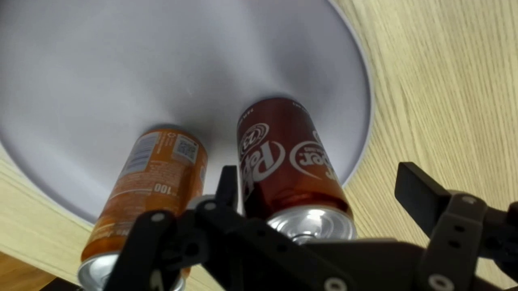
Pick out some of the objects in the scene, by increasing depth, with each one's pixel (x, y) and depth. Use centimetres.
dark red soda can: [290, 182], 14.4 cm
orange soda can: [165, 169], 18.3 cm
round gray tray: [81, 81], 19.6 cm

